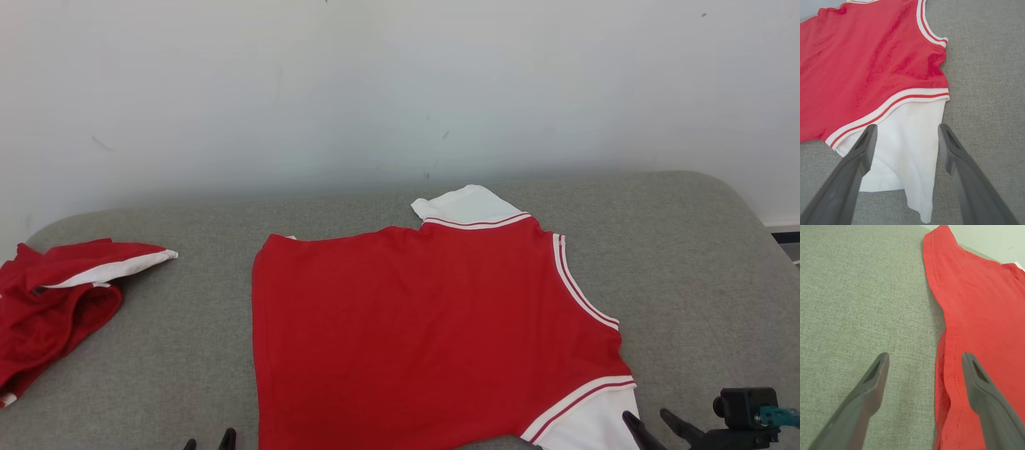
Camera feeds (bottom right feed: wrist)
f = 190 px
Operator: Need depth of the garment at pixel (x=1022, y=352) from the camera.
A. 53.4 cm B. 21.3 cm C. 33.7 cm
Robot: B. 21.3 cm
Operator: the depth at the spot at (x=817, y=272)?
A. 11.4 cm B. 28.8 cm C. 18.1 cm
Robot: C. 18.1 cm
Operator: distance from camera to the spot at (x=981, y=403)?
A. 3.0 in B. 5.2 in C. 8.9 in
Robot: A. 3.0 in
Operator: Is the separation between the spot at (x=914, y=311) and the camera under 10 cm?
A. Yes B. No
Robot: B. No
